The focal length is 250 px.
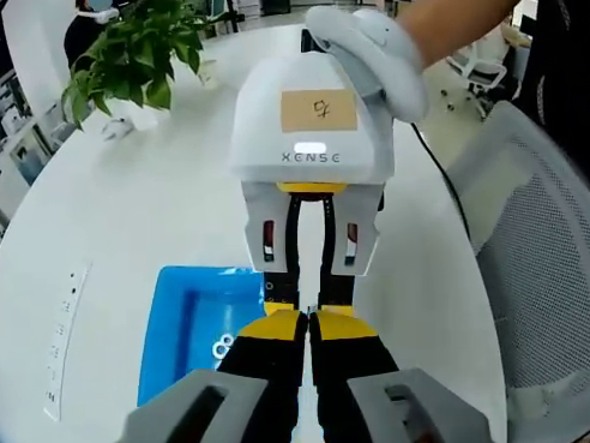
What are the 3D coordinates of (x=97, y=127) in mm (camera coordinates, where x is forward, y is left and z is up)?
(650, 712, 308)

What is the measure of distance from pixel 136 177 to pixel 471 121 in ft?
7.485

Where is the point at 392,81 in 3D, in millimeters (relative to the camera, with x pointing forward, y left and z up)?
(77, -36, 51)

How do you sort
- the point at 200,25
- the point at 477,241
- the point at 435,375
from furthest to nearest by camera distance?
the point at 200,25 → the point at 477,241 → the point at 435,375

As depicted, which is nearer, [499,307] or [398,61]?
[398,61]

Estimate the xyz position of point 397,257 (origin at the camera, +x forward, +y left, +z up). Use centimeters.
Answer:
(28.0, -12.1, -4.5)

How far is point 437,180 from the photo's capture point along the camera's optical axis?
34.3 centimetres

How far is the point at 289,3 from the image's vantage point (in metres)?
4.081

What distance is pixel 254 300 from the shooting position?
26.6 centimetres

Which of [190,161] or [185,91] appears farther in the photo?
[185,91]

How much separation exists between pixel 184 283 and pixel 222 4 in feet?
5.718

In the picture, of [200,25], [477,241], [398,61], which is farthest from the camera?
[200,25]

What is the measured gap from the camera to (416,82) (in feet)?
0.251

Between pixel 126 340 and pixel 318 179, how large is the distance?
0.319 metres

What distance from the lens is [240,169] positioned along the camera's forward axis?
8.7cm

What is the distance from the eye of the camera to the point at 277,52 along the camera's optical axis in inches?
32.32

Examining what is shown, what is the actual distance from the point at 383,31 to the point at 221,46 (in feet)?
4.458

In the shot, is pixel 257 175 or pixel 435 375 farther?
pixel 435 375

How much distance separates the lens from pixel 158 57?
0.360 meters

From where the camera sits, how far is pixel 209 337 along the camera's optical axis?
243 millimetres

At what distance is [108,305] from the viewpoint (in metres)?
0.270

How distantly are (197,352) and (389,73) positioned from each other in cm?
28.8

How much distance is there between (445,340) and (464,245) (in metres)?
0.129
